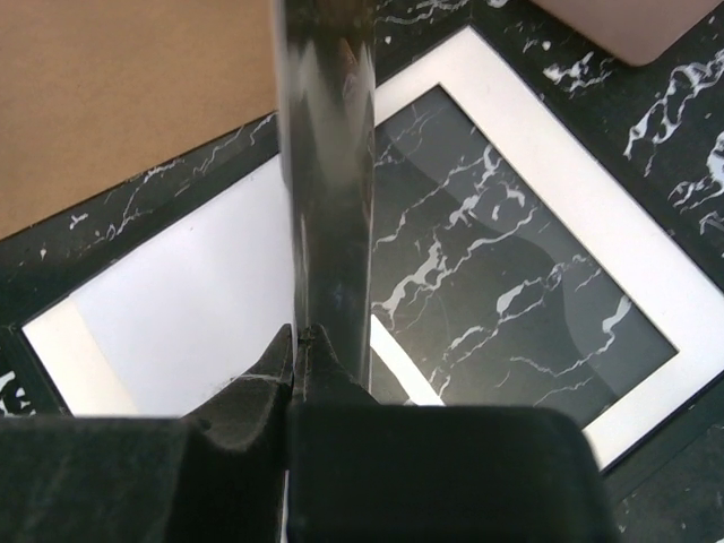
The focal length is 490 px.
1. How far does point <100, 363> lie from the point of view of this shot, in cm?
About 32.5 cm from the camera.
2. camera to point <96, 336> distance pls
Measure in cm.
Estimated at 32.9 cm.
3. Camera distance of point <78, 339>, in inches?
Roughly 12.9 in from the viewpoint.
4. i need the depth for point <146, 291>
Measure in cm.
About 34.1 cm from the camera.
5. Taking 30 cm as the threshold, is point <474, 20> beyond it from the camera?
Yes.
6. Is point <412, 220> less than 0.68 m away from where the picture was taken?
Yes.
